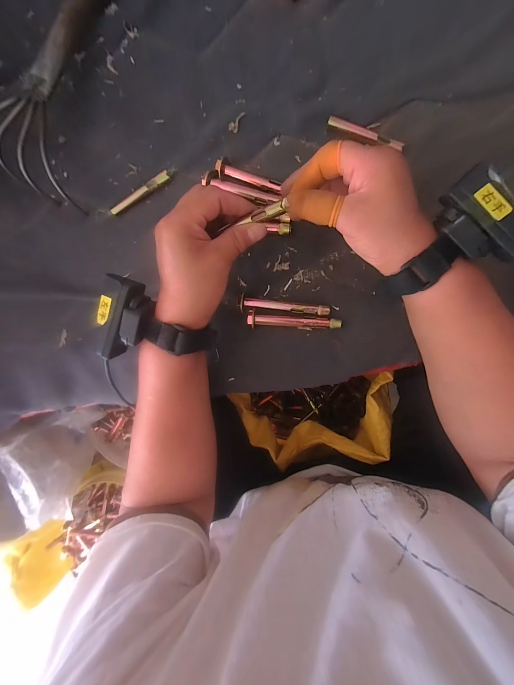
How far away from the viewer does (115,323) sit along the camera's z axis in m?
0.214

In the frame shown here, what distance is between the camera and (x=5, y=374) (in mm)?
338

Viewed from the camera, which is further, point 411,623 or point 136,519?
point 136,519

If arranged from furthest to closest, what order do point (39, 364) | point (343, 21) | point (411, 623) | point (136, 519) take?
point (39, 364)
point (343, 21)
point (136, 519)
point (411, 623)

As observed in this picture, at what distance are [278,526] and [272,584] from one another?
0.073 meters

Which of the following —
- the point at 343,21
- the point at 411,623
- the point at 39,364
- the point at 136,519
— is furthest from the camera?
the point at 39,364

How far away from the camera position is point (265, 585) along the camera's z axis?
189 millimetres

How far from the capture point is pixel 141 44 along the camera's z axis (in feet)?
0.960

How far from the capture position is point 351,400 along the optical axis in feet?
1.770

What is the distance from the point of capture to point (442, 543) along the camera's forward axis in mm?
188

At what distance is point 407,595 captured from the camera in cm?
16.6

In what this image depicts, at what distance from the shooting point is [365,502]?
245mm

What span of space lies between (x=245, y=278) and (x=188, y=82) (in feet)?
0.765

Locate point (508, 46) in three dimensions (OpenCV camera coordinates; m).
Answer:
(0.250, -0.295, 0.253)

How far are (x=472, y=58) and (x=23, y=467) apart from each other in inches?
34.25

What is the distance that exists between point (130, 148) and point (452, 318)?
38.5cm

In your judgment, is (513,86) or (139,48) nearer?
(513,86)

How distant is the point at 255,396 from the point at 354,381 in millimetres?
220

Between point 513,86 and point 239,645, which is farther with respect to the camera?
point 513,86

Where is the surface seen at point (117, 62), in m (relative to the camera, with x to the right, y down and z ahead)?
(-0.162, -0.326, 0.297)

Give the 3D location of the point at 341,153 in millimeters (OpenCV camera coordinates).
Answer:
(63, -140, 189)

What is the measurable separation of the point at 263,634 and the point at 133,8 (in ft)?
1.946

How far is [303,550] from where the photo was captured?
215 millimetres
